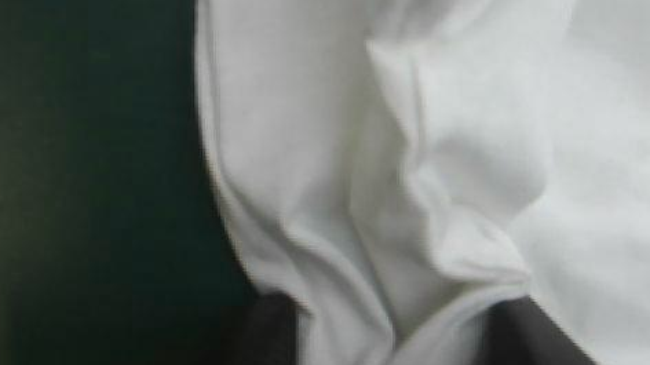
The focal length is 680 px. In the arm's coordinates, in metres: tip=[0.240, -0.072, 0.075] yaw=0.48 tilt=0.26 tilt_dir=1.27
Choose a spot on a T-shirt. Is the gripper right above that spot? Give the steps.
T-shirt: pixel (645, 141)
Spot straight below the gripper: (399, 340)
Error right in the image ≈ 0.047 m
Error up in the image ≈ 0.033 m
Image right, in the arm's axes = (cos(yaw), sin(yaw)) = (cos(0.48), sin(0.48)) = (0.887, 0.462)
Image up, in the arm's axes = (-sin(yaw), cos(yaw)) = (-0.462, 0.887)
Move = error right × image right + error up × image up = 0.047 × (0.887, 0.462) + 0.033 × (-0.462, 0.887) = (0.026, 0.051) m
Target = tip + move = (0.240, -0.072) + (0.026, 0.051) = (0.266, -0.021) m
Distance to move = √(0.026² + 0.051²) = 0.057 m
Lined up (within 0.02 m)? 0.057 ≥ 0.02, so no
